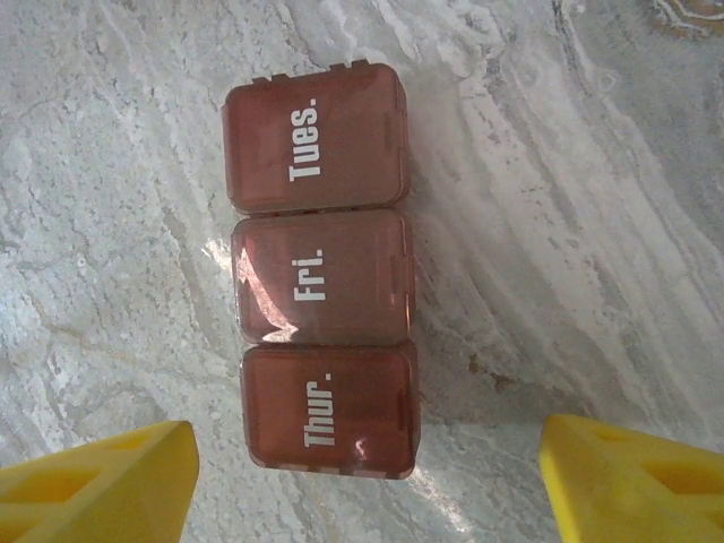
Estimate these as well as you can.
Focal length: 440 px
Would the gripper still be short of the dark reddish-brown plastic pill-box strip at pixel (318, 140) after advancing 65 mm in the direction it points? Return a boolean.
False
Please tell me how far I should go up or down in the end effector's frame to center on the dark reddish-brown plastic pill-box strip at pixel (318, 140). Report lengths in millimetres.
In the wrist view, the vertical jog that puts the tool tip in line with the dark reddish-brown plastic pill-box strip at pixel (318, 140) is 57 mm up.
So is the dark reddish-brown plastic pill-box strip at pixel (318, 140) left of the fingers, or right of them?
In the photo, the dark reddish-brown plastic pill-box strip at pixel (318, 140) is found to the left of the gripper.
